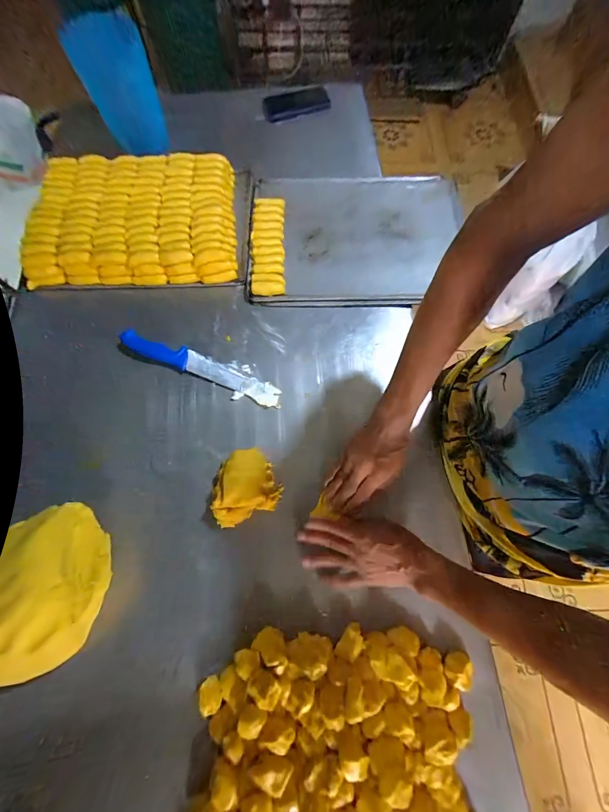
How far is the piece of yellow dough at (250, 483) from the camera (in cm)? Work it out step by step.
Opposite edges: (237, 449), (237, 525)
Physical size across the line of sight ≈ 12.1 cm
Size in pixels = 525 - 449 = 76 px
Focal length ≈ 310 px
Depth = focal length · physical size / size in pixels = 310 · 12.1 / 76 = 49.4 cm
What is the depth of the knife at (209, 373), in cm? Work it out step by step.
Opposite edges: (121, 333), (278, 402)
Physical size across the line of sight ≈ 31.3 cm
Size in pixels = √((278 - 121)² + (402 - 333)²) = 171 px
Depth = focal length · physical size / size in pixels = 310 · 31.3 / 171 = 56.7 cm
